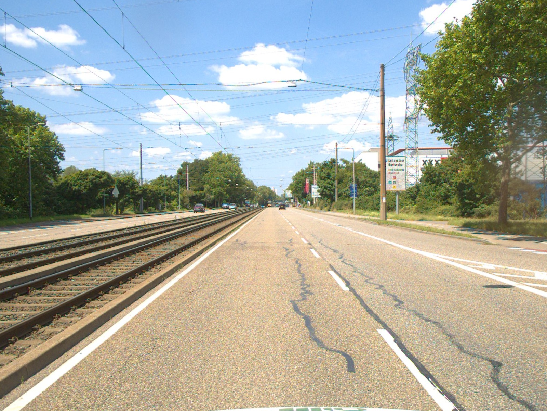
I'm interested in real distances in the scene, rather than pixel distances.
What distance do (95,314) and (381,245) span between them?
44.1 ft

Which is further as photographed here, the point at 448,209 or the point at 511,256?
the point at 448,209

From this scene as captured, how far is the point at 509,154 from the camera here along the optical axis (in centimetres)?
3332

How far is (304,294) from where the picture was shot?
9449 mm

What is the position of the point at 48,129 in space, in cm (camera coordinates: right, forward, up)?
(-2333, 5822, 755)

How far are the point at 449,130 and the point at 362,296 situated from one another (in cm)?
2472

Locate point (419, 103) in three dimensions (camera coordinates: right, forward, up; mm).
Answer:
(8295, 31081, 5490)

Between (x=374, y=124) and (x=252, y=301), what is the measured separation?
120 ft

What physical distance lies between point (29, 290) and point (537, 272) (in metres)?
10.6

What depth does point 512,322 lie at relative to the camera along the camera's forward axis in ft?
23.6

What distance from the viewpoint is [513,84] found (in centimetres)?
2499

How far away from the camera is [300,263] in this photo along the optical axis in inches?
561

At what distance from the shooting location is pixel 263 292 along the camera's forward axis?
955 cm

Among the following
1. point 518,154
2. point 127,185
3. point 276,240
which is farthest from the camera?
point 127,185

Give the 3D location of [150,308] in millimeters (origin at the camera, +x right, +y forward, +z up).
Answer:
(-1776, 8046, -1410)

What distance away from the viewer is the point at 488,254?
16642 millimetres

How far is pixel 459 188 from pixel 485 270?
4443cm

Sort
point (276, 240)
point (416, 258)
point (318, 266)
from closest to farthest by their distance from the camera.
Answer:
point (318, 266) < point (416, 258) < point (276, 240)

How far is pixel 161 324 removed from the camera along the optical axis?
7072mm

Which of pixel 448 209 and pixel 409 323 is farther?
pixel 448 209

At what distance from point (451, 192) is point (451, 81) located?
41.2 m

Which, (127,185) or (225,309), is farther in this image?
(127,185)

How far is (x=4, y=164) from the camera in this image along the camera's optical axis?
46263mm
